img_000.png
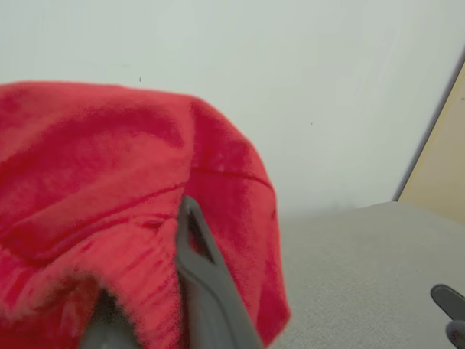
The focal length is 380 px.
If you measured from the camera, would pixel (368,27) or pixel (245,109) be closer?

pixel (245,109)

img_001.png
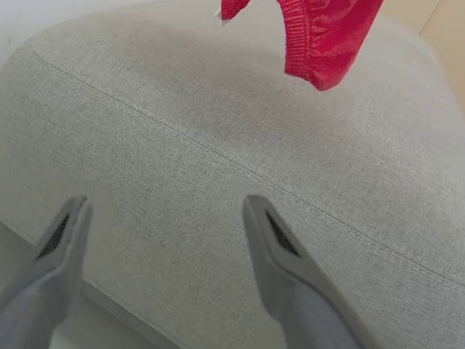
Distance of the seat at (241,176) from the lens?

321 mm

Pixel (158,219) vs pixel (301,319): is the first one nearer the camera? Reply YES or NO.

NO

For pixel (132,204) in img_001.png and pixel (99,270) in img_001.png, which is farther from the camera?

pixel (99,270) in img_001.png

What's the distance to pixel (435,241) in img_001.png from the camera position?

330 mm

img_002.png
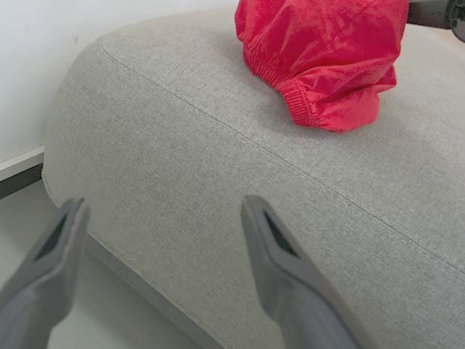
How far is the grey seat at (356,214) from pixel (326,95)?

108 mm

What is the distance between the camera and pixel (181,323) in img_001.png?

377 mm

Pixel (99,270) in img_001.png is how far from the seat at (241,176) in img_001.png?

191 mm

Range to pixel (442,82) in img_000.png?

1456 mm

